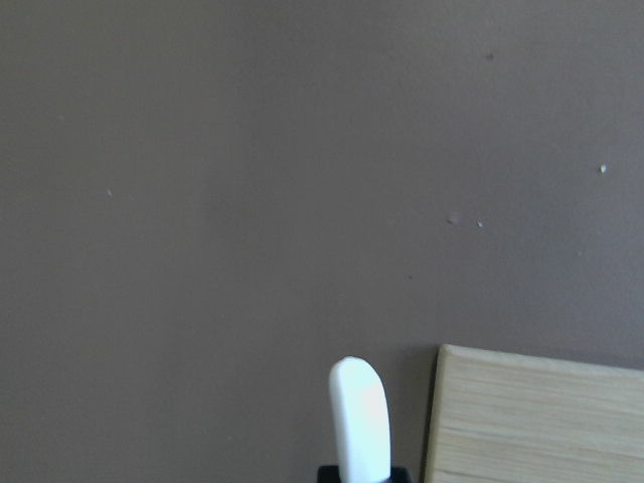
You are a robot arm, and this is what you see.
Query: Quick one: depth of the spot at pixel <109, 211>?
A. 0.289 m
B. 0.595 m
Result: A
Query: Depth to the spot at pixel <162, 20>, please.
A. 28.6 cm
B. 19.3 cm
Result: A
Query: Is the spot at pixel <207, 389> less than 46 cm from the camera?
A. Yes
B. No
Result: A
